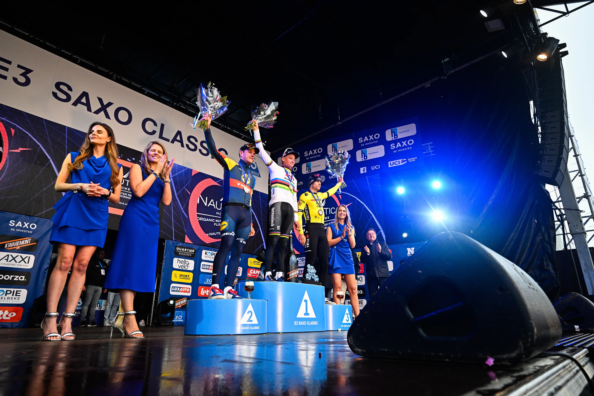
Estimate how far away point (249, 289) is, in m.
3.172
